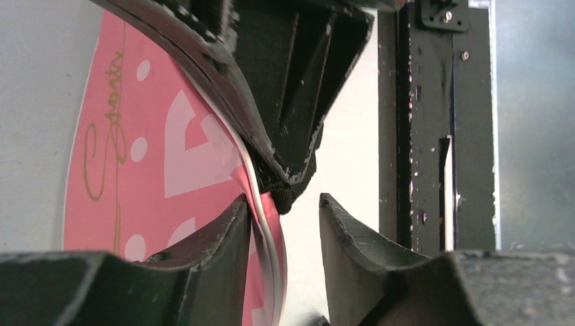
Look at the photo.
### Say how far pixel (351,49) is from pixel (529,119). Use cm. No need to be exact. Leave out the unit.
41

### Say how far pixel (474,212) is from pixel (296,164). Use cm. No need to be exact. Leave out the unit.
33

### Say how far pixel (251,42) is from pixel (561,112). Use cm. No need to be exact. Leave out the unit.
50

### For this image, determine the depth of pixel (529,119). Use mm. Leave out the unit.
388

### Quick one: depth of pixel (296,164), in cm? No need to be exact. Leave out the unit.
14

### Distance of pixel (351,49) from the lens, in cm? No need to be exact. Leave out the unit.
11

